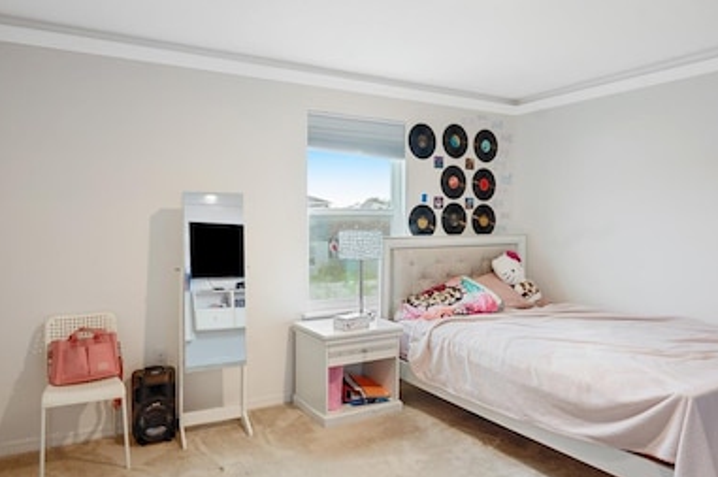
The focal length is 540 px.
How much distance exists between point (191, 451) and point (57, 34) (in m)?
2.58

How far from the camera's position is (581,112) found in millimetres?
4645

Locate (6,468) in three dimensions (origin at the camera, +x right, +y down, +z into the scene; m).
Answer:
(-1.93, 1.25, 2.93)

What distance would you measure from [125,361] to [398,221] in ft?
7.72

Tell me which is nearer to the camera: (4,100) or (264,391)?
(4,100)

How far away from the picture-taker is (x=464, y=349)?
346cm

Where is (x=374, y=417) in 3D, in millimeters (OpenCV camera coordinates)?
(98, 1229, 3765)

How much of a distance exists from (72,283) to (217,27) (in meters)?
1.77

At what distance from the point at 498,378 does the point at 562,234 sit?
6.84ft

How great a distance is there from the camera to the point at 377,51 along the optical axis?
12.0ft

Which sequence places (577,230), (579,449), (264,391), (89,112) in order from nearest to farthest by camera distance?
1. (579,449)
2. (89,112)
3. (264,391)
4. (577,230)

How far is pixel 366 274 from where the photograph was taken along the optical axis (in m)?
4.43

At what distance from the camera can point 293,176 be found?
157 inches

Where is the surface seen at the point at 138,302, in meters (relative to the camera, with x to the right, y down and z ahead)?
(-1.41, 0.41, 3.44)

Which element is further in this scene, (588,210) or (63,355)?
(588,210)

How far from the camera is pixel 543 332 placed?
3.44m

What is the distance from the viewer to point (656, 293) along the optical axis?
414 centimetres

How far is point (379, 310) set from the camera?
174 inches

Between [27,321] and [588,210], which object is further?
[588,210]

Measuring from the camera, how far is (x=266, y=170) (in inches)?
153

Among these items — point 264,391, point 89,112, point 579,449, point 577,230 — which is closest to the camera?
point 579,449

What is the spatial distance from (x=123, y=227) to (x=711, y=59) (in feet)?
13.3

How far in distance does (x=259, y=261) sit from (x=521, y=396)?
1.95 m
